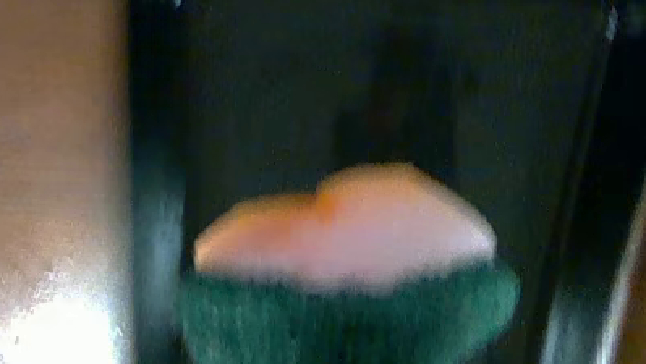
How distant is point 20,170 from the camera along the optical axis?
10.49 inches

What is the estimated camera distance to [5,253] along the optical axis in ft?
0.917

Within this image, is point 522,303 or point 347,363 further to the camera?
point 522,303

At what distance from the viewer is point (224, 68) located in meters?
0.237

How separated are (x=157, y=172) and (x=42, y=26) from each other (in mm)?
84

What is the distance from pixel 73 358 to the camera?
11.39 inches

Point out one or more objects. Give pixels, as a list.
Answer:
- green-and-pink sponge (342,298)

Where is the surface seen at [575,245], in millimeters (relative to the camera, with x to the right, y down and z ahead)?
(114, 29, 232)

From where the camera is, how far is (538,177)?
0.744 ft

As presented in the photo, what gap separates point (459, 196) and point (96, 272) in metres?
0.187

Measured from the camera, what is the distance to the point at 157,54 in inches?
9.37

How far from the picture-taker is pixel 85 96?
25.2 cm

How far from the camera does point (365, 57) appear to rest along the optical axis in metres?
0.226

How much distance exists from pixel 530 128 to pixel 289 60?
0.355 ft

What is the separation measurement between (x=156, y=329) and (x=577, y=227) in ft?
0.696

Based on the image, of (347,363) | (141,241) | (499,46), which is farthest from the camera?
(141,241)

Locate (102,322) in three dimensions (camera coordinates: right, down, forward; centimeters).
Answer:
(-11.7, 7.5, 28.1)

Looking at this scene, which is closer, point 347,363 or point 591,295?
point 347,363
